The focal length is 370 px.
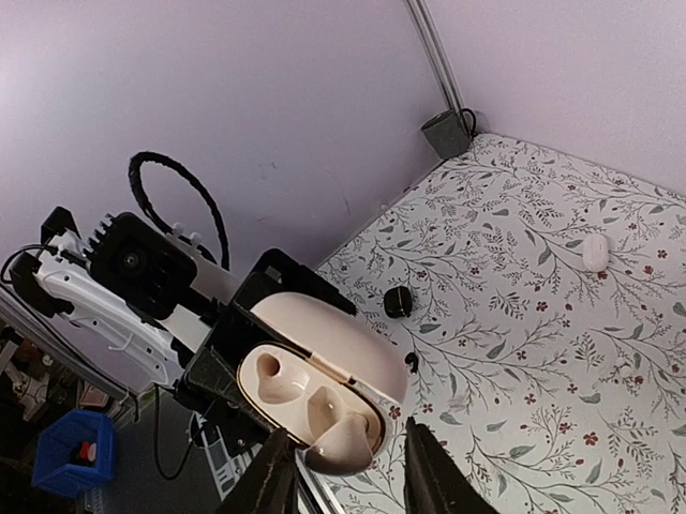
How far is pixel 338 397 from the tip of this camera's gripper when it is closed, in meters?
0.013

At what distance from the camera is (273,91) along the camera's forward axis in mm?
617

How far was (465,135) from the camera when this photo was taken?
764 mm

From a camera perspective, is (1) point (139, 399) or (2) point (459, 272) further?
(1) point (139, 399)

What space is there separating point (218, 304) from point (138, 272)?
53 mm

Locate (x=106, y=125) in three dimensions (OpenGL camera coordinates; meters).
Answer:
(-0.398, 0.216, -0.497)

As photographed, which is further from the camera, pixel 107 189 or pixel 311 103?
pixel 311 103

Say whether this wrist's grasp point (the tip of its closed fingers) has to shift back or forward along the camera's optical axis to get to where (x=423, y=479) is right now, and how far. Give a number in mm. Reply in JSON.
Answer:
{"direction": "back", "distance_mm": 23}

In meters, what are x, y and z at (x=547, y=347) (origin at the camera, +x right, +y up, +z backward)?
(0.261, -0.119, -0.412)

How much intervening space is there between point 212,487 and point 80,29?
0.770 meters

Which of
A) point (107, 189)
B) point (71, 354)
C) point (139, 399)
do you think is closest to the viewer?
point (107, 189)

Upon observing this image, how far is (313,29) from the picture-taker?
1.958ft

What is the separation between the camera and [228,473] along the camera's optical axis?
48.8 cm

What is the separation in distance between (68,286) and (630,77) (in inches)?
30.33

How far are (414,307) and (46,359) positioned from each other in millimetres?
1326

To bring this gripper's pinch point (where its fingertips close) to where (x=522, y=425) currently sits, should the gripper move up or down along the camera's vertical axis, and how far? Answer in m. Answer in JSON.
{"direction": "down", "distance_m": 0.149}

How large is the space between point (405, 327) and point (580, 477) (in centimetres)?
33.0

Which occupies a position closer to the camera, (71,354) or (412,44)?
(71,354)

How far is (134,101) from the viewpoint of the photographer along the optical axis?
0.505 m

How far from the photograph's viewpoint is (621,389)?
0.325 meters

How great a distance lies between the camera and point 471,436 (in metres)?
0.385

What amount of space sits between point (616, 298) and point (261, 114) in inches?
25.61

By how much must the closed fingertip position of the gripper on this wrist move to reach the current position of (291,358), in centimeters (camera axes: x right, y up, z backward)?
(-1.8, 2.0, -1.8)

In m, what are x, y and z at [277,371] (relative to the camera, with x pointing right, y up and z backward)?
(-0.023, -0.039, -0.117)

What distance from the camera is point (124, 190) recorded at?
55.6cm

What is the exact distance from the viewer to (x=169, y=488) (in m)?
0.505

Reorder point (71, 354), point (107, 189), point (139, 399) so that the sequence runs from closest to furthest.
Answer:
point (107, 189)
point (71, 354)
point (139, 399)
